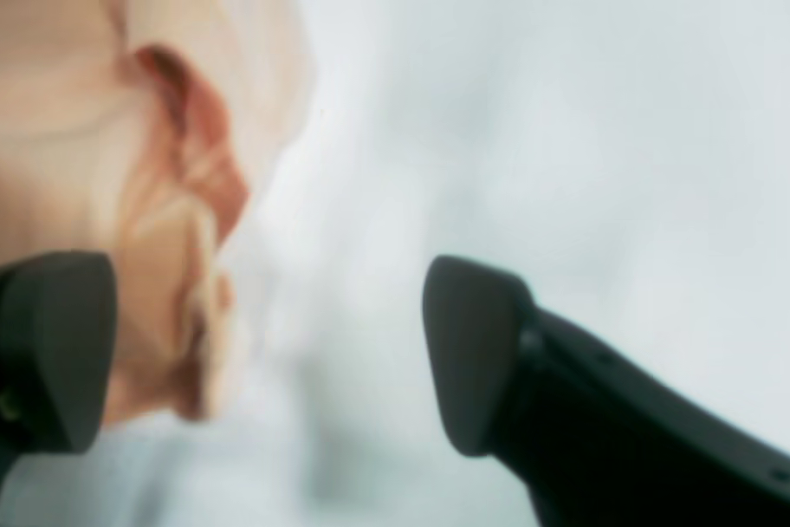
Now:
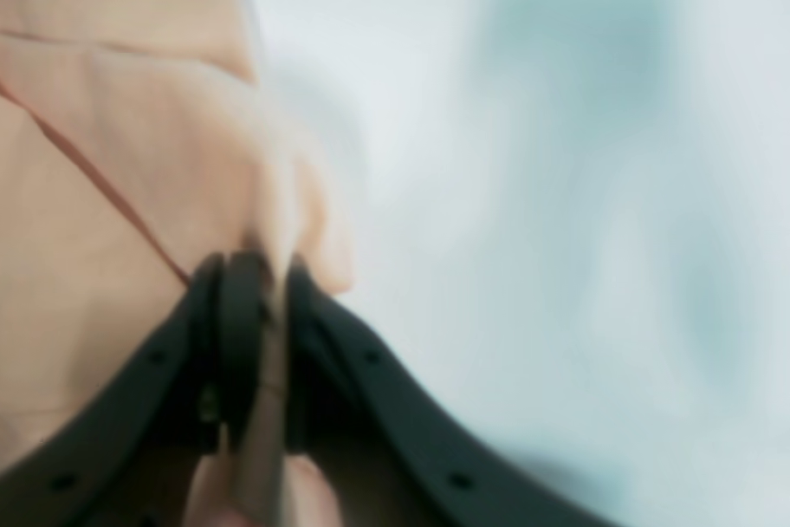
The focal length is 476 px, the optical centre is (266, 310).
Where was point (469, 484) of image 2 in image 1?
on the gripper
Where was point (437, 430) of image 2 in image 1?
on the gripper
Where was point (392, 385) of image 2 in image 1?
on the gripper
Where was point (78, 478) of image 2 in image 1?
on the gripper
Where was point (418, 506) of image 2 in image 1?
on the gripper
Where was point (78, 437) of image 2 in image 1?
on the gripper
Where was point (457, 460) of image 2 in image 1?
on the gripper
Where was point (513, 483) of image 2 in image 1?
on the gripper
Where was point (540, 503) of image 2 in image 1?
on the gripper
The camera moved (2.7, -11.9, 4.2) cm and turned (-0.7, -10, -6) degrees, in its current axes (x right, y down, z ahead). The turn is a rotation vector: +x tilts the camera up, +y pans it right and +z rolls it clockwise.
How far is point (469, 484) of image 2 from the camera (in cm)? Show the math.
Same point in image 1: it moves with the camera, so can't triangulate
Estimated depth ≈ 5.8 cm
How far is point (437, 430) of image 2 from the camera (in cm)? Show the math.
Same point in image 1: it moves with the camera, so can't triangulate
Estimated depth ≈ 6.7 cm
